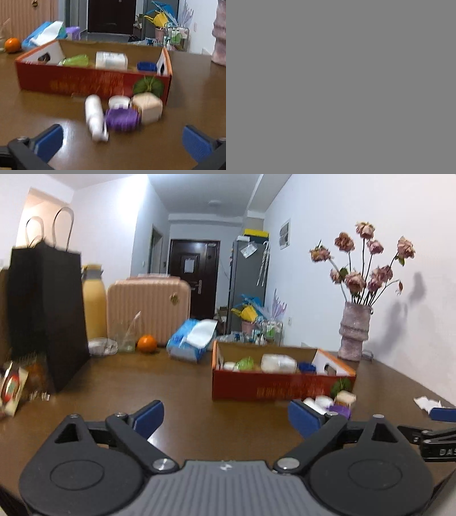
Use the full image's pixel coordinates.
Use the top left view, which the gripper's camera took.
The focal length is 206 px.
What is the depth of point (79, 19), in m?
4.376
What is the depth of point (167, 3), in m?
3.041
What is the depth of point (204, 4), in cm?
169.6
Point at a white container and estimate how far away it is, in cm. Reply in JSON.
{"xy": [111, 60], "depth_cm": 52.8}
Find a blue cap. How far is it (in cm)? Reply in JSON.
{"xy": [146, 66], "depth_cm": 56.5}
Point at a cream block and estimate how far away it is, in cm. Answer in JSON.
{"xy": [148, 108], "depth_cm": 33.9}
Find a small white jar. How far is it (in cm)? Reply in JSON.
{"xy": [119, 101], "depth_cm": 38.1}
